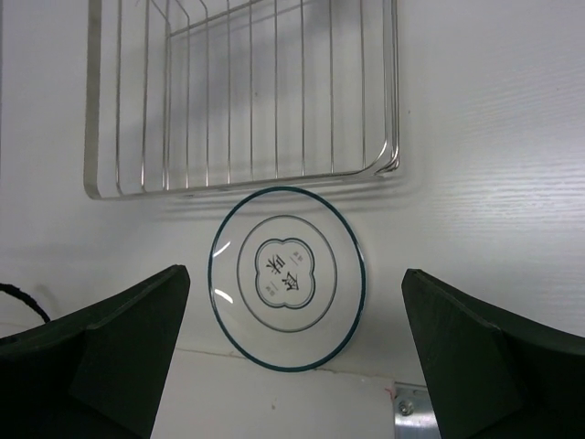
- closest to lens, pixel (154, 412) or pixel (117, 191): pixel (154, 412)
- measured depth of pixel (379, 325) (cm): 32
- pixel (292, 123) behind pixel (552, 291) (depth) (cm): 11
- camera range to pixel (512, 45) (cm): 28
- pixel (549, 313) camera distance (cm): 26
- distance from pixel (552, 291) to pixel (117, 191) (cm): 51
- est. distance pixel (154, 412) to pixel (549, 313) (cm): 27
